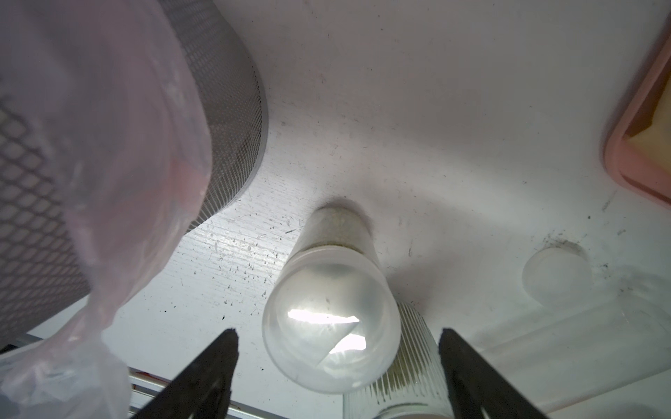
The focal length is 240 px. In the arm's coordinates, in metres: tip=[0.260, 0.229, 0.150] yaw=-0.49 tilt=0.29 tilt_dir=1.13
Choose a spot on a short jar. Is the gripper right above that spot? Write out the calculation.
Short jar: at (330, 326)
Where the gripper would land: (338, 323)
Offset right in the image ~ -0.003 m
Offset up in the image ~ -0.001 m
Image right, in the arm's axes = (cos(yaw), sin(yaw)) = (cos(-0.49), sin(-0.49)) = (0.882, -0.471)
Image up, in the arm's axes = (-sin(yaw), cos(yaw)) = (0.471, 0.882)
Move = offset right * image right + offset up * image up = -0.003 * (0.882, -0.471) + (-0.001) * (0.471, 0.882) = (-0.003, 0.001) m
Target = tip + move = (0.260, 0.229) + (-0.003, 0.001) = (0.257, 0.230) m
Distance to move = sqrt((-0.003)**2 + 0.001**2) = 0.003 m
Lined up (within 0.02 m)? 0.003 < 0.02, so yes
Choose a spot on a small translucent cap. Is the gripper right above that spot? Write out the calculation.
Small translucent cap: at (555, 276)
Where the gripper would land: (338, 323)
Offset right in the image ~ 0.219 m
Offset up in the image ~ -0.036 m (measured parallel to the ground, though from here the point appears above the landing spot)
Image right, in the arm's axes = (cos(yaw), sin(yaw)) = (cos(-0.49), sin(-0.49)) = (0.882, -0.471)
Image up, in the arm's axes = (-sin(yaw), cos(yaw)) = (0.471, 0.882)
Move = offset right * image right + offset up * image up = 0.219 * (0.882, -0.471) + (-0.036) * (0.471, 0.882) = (0.176, -0.135) m
Target = tip + move = (0.260, 0.229) + (0.176, -0.135) = (0.436, 0.094) m
Distance to move = sqrt(0.176**2 + (-0.135)**2) = 0.222 m
Lined up (within 0.02 m)? 0.222 >= 0.02, so no
